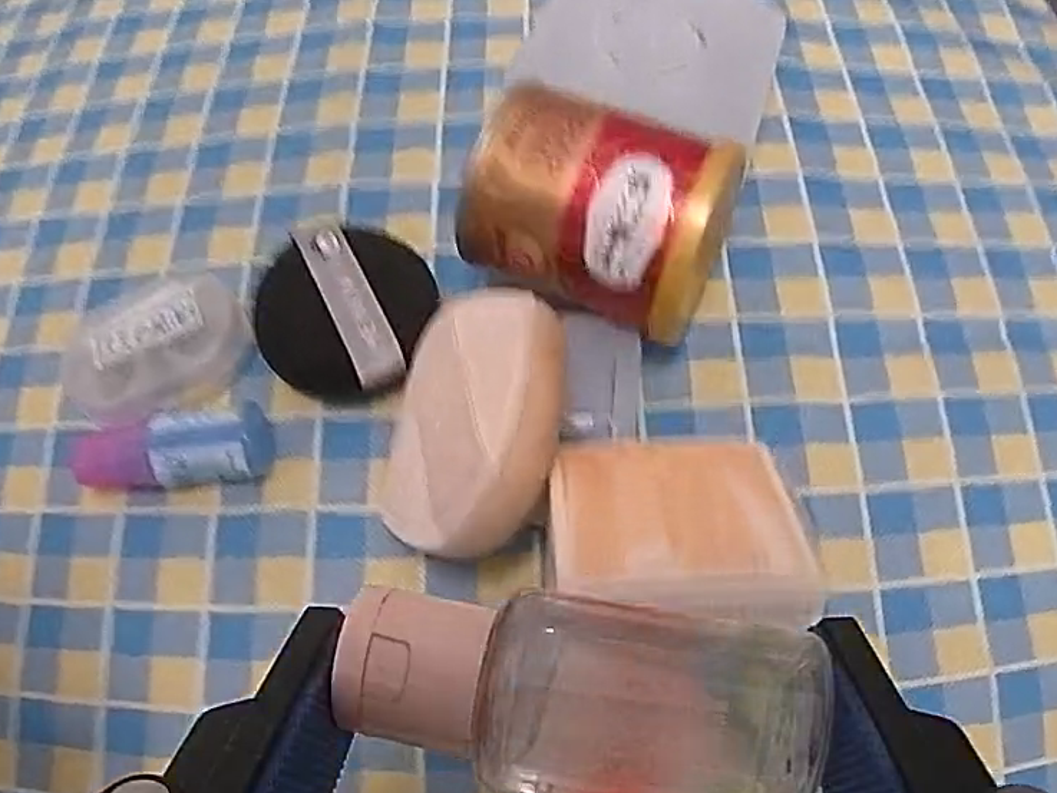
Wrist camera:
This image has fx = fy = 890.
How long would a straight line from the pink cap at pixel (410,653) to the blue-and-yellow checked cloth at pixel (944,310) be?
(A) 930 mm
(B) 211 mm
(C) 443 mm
B

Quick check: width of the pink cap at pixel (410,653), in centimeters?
1.7 cm

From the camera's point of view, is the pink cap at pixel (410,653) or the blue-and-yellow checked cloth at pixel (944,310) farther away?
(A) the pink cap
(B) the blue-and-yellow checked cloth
B

